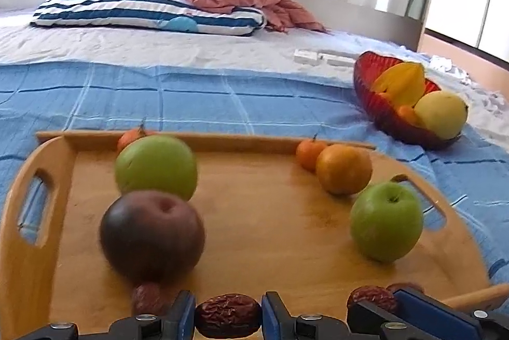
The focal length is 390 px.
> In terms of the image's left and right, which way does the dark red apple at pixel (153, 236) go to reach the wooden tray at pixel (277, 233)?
Right
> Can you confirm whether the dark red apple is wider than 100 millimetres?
No
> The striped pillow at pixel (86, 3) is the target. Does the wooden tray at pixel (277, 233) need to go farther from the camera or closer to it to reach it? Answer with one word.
Farther
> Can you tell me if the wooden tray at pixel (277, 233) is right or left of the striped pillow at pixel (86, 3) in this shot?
Right
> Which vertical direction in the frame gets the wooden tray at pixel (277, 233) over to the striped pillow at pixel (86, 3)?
Up
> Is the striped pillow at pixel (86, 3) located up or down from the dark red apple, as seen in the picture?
Up
